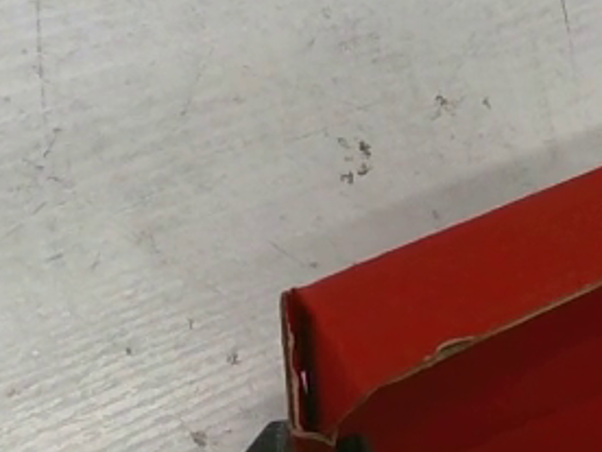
Quick one: depth of the spot at (125, 289)?
Around 193 millimetres
Quick one: depth of the spot at (243, 424)?
Around 187 millimetres
Quick one: depth of the spot at (463, 274)?
Around 129 millimetres
